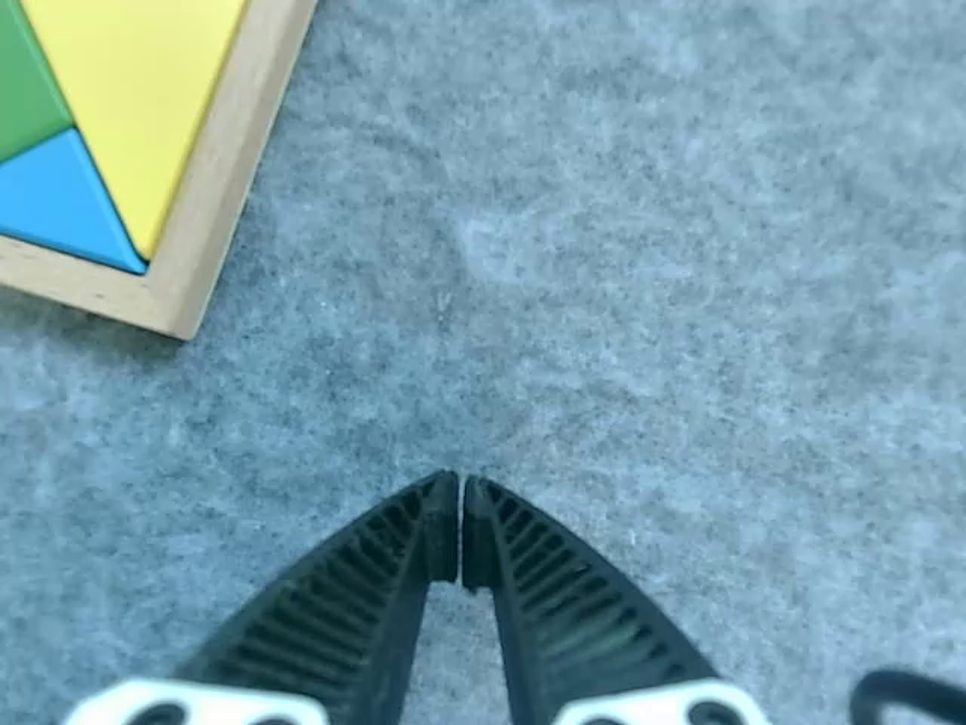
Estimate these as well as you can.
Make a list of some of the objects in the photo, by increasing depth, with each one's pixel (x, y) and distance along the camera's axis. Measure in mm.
1. blue triangle puzzle piece: [53, 194]; 133 mm
2. green puzzle piece: [33, 109]; 135 mm
3. wooden tangram puzzle tray: [133, 133]; 135 mm
4. yellow puzzle piece: [138, 79]; 137 mm

